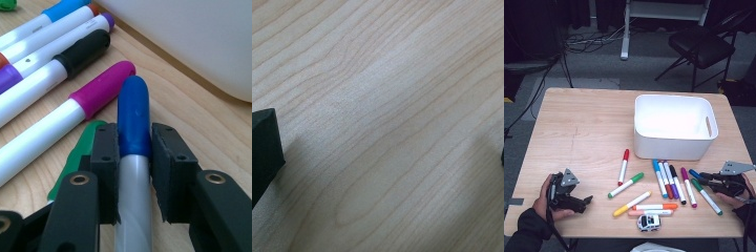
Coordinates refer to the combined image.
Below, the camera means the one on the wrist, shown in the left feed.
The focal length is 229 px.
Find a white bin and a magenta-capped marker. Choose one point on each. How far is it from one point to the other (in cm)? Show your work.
White bin: at (234, 47), depth ≈ 11.6 cm
Magenta-capped marker: at (24, 142), depth ≈ 11.7 cm
Gap across the image ≈ 11.8 cm
Depth gap = 11.7 - 11.6 = 0.1 cm
Total distance = sqrt(gap across the image^2 + depth gap^2) = sqrt(11.8^2 + 0.1^2) = 11.8 cm
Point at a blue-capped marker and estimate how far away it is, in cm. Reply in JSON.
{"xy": [133, 136], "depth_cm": 9.2}
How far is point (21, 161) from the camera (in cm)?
11.5
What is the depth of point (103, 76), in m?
0.141
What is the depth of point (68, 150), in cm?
12.6
